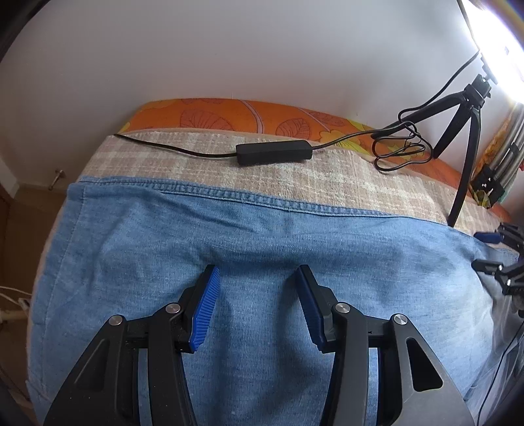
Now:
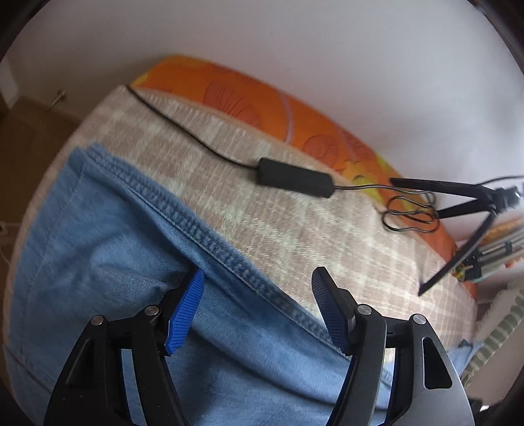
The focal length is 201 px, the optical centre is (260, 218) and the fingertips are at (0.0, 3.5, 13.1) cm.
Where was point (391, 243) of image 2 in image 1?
[394, 184]
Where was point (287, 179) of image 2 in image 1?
[264, 150]
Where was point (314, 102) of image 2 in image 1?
[276, 97]
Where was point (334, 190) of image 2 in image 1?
[314, 151]
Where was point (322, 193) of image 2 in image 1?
[303, 157]
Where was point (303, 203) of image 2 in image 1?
[287, 169]
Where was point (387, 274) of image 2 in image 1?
[404, 212]
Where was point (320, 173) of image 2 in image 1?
[295, 141]
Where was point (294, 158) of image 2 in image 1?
[268, 140]
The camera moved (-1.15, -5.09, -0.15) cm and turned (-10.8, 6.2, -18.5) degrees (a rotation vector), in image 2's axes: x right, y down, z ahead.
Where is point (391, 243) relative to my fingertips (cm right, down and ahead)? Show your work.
Same point in image 1: (394, 184)
Lens distortion: noticeable, but triangulation still works here
Corrected for the turn = (394, 184) rotated by (10.8, -6.2, 18.5) degrees = (378, 188)
Parallax in y = 188 - 243 = -55 px
Pixels from centre = 188 - 218 = -30 px
Depth = (focal length * move down - pixels from centre * move ahead) / parallax = (201 * (-5.09) - (-30) * (-0.15)) / (-55) = (-1023.09 - 4.5) / (-55) = -1027.59 / (-55) = 18.7 cm
Right of the camera: about 14.5 cm
Down from the camera: about 2.7 cm
Offset = (right, down, depth) - fingertips = (14.5, 2.7, 18.7) - (0.0, 3.5, 13.1) = (14.5, -0.8, 5.6) cm
Would closing now pinch that exact spot? no
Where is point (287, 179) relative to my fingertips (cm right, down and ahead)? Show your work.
Same point in image 1: (264, 150)
Lens distortion: small
Corrected for the turn = (264, 150) rotated by (10.8, -6.2, 18.5) degrees = (272, 107)
Parallax in y = 107 - 179 = -72 px
Pixels from centre = 107 - 218 = -111 px
Depth = (focal length * move down - pixels from centre * move ahead) / parallax = (201 * (-5.09) - (-111) * (-0.15)) / (-72) = (-1023.09 - 16.65) / (-72) = -1039.74 / (-72) = 14.4 cm
Right of the camera = (x - centre x) * depth / focal length = (287 - 260) * 14.4 / 201 = 1.9 cm
Down from the camera = (y - centre y) * depth / focal length = (179 - 218) * 14.4 / 201 = -2.8 cm
Offset = (right, down, depth) - fingertips = (1.9, -2.8, 14.4) - (0.0, 3.5, 13.1) = (1.9, -6.3, 1.3) cm
Would closing now pinch that exact spot? no
